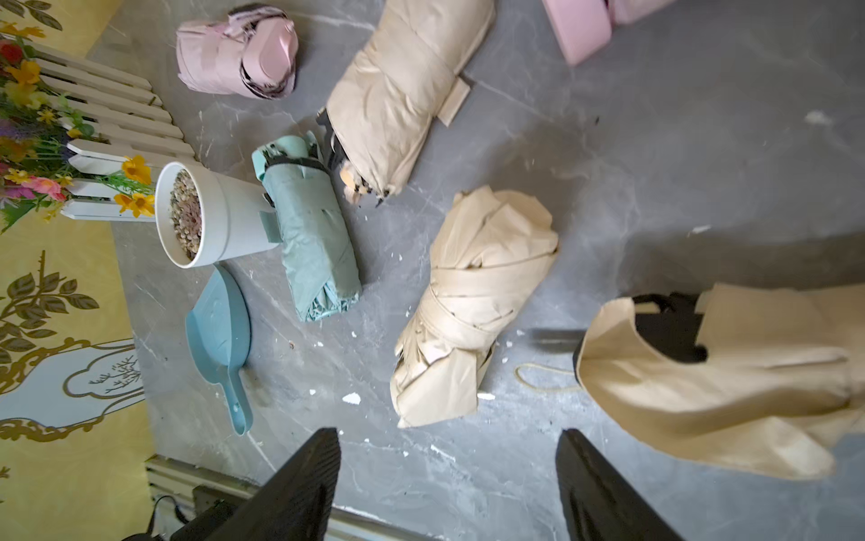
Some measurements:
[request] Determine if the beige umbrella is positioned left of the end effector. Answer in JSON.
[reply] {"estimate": false}
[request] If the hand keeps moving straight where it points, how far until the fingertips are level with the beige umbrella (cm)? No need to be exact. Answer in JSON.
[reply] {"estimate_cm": 10}
